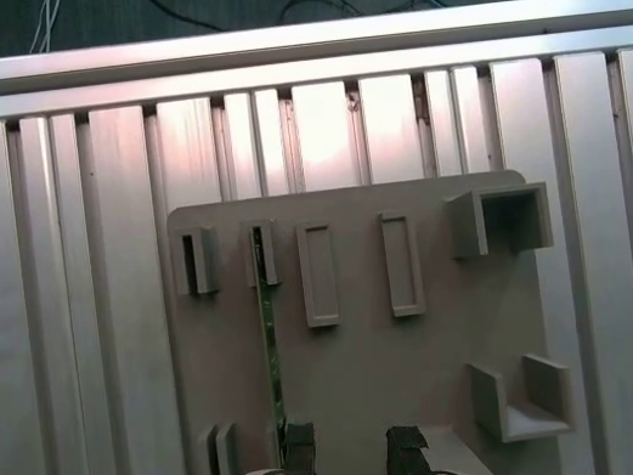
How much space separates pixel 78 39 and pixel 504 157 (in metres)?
1.166

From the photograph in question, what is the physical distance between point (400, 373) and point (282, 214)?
0.367ft

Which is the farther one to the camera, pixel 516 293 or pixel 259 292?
pixel 516 293

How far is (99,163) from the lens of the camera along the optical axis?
0.283m

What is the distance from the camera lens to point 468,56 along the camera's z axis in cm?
29.0

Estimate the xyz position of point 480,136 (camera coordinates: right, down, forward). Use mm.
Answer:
(97, -60, 288)

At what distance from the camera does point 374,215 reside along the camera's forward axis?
0.897 ft

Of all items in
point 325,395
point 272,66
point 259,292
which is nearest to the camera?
point 259,292

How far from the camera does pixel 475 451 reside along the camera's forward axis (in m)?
0.266

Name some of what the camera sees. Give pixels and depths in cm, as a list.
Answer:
- grey fixture (360, 378): 26.8 cm

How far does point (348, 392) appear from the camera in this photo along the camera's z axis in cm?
26.7

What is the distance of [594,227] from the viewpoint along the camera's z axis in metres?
0.284

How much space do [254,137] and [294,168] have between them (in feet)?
0.096

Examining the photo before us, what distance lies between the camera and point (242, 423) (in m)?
0.266

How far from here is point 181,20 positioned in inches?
45.30

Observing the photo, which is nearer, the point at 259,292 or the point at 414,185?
the point at 259,292

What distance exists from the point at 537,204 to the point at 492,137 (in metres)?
0.067

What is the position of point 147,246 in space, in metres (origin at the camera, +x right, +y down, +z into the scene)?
(-0.098, 0.005, 0.280)
